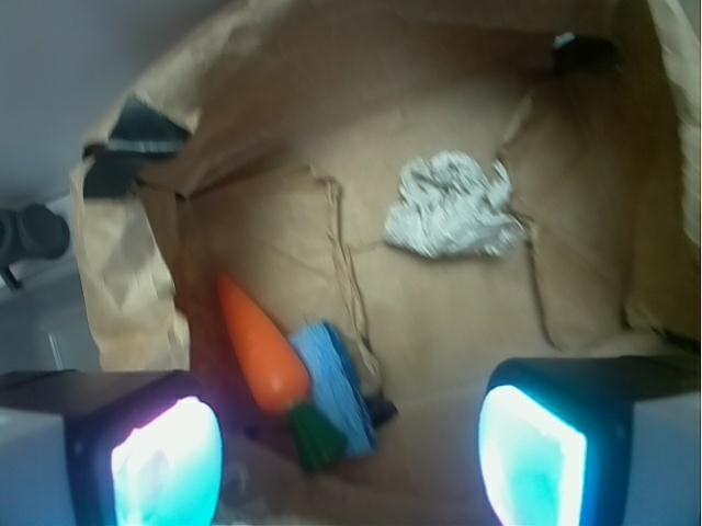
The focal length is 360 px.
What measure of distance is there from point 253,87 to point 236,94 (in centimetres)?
1.1

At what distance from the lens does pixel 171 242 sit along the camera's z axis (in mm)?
201

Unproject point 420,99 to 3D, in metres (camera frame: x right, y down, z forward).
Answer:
(0.050, -0.097, 0.204)

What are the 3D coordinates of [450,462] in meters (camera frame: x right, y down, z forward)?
(0.067, 0.113, 0.205)

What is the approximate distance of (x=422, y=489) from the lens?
208mm

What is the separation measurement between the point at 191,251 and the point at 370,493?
184 mm

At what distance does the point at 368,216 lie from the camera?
0.705 feet

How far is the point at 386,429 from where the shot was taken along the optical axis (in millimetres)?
212

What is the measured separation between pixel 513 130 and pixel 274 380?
0.577 ft

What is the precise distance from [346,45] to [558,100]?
12.1cm

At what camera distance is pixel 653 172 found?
0.149m

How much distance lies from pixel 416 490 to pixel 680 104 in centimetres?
22.1

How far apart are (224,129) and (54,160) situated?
135mm

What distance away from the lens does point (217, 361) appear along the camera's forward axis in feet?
0.706

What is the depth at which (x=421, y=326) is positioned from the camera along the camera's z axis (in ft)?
0.693

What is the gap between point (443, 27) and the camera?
0.556ft

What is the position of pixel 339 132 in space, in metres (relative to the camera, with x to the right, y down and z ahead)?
(0.003, -0.081, 0.213)

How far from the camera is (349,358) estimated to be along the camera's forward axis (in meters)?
0.205
